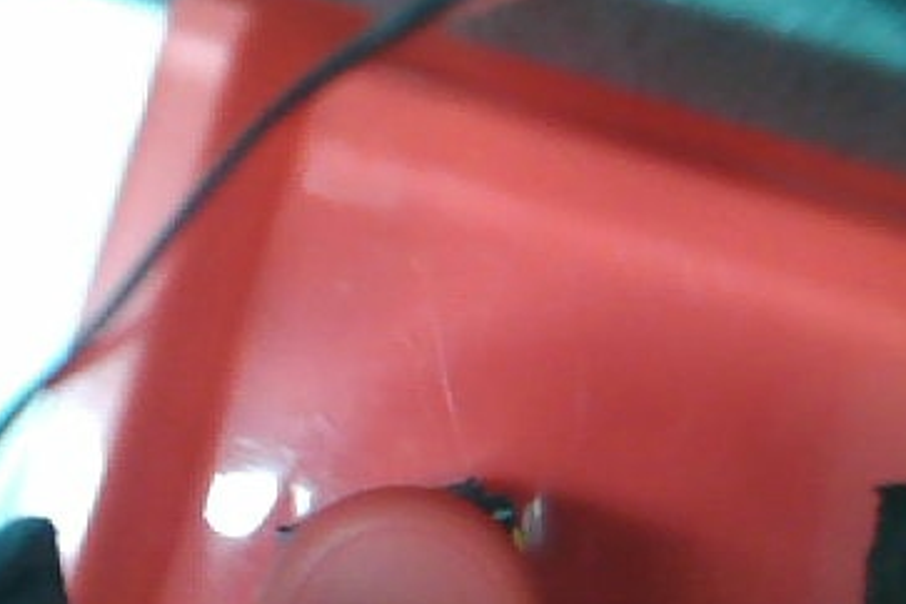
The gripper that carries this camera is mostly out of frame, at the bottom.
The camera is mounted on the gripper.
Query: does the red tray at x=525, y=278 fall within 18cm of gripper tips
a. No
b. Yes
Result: b.
